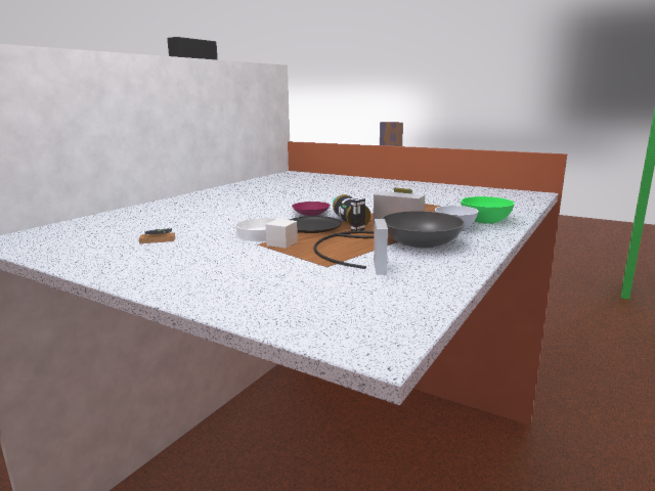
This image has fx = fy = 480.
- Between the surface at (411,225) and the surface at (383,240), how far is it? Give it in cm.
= 29
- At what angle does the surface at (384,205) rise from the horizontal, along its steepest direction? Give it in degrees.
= 90
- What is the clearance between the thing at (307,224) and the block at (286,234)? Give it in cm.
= 6
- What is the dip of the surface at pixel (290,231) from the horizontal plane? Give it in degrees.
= 90
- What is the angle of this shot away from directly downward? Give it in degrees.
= 73
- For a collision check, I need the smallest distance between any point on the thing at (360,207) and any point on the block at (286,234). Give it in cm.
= 15
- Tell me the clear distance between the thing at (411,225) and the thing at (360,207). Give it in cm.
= 7
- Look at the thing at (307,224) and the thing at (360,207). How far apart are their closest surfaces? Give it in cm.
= 3
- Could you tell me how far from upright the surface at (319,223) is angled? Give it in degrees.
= 87
